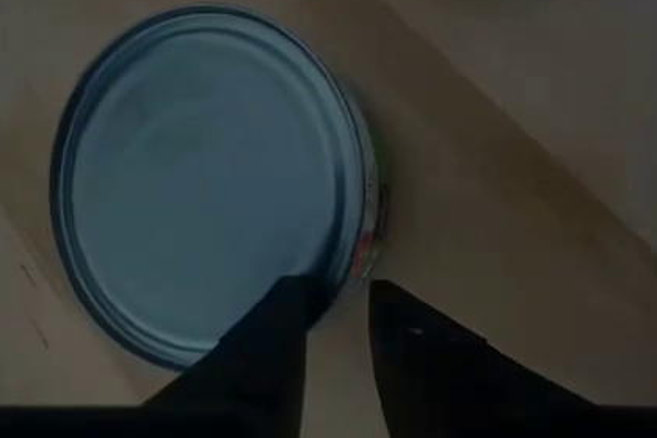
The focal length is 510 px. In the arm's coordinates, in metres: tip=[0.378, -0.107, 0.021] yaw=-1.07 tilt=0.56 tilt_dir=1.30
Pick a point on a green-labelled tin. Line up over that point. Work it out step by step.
Green-labelled tin: at (196, 176)
Spot straight below the gripper: (349, 303)
Offset right in the picture: about -0.031 m
Offset up in the picture: about 0.027 m
Picture right, in the arm's axes = (cos(yaw), sin(yaw)) = (cos(-1.07), sin(-1.07)) = (0.480, -0.877)
Picture up, in the arm's axes = (-sin(yaw), cos(yaw)) = (0.877, 0.480)
Move = offset right * picture right + offset up * picture up = -0.031 * (0.480, -0.877) + 0.027 * (0.877, 0.480) = (0.009, 0.040) m
New position = tip + move = (0.378, -0.107) + (0.009, 0.040) = (0.387, -0.067) m
Length of the move = sqrt(0.009^2 + 0.040^2) = 0.041 m
Already lined up (within 0.02 m)? 0.041 >= 0.02, so no
